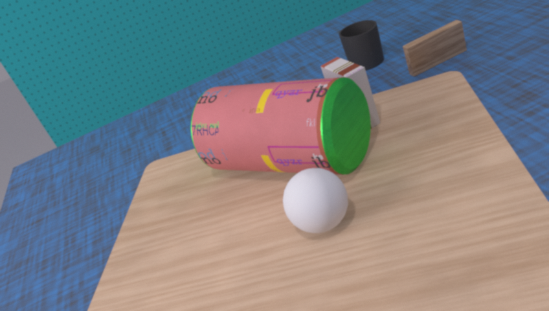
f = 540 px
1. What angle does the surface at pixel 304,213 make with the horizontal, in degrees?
73
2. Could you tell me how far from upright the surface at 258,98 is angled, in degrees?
71
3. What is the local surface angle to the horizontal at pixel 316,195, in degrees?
49
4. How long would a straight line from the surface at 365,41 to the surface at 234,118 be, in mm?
173
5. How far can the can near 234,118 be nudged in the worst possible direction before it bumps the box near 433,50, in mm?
90
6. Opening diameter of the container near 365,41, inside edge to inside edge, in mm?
33
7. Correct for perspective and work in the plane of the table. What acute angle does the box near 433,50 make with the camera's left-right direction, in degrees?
19
